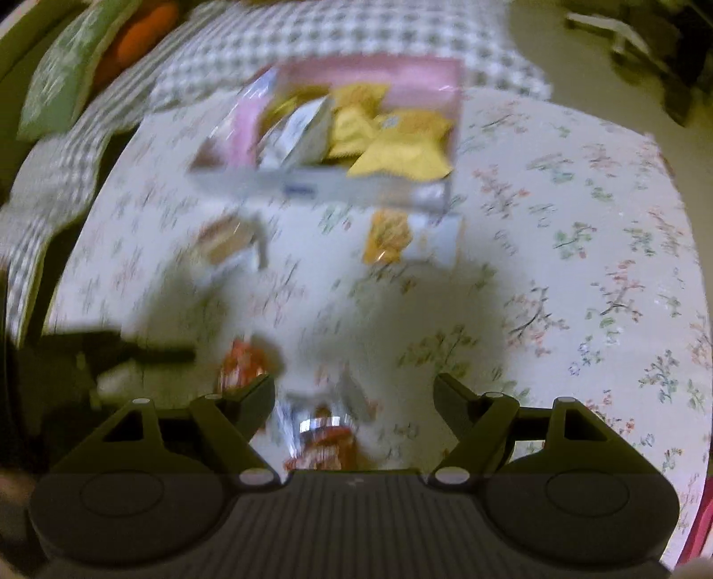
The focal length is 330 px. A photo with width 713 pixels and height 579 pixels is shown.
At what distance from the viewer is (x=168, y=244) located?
12.19 inches

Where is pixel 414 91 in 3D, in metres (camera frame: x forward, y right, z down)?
(0.322, 0.071, -0.244)

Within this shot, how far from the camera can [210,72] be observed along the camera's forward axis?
37.4 cm

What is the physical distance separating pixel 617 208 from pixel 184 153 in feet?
1.650

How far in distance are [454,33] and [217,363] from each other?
1.449 ft

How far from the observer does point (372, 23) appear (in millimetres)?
305

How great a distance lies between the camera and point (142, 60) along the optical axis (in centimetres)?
43.9

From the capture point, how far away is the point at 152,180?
356 millimetres

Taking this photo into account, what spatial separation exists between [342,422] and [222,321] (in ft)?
0.454

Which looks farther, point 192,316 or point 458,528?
point 192,316

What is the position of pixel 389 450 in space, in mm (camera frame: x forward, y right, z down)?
(204, 24, 98)

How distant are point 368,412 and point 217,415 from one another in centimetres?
15.1

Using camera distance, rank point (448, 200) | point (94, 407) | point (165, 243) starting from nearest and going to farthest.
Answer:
point (94, 407)
point (448, 200)
point (165, 243)

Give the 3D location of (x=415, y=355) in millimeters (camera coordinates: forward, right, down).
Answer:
(224, 43, 37)

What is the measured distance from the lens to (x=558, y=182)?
25.4 centimetres

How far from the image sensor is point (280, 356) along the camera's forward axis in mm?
242

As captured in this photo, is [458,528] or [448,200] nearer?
[458,528]

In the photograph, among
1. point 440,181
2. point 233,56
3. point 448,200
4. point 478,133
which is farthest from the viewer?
point 233,56

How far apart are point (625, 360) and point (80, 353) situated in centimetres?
38.8

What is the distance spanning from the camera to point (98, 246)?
336 mm

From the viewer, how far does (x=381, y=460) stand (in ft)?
0.663

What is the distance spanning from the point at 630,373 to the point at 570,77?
116.3cm

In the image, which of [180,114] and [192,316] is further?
[180,114]
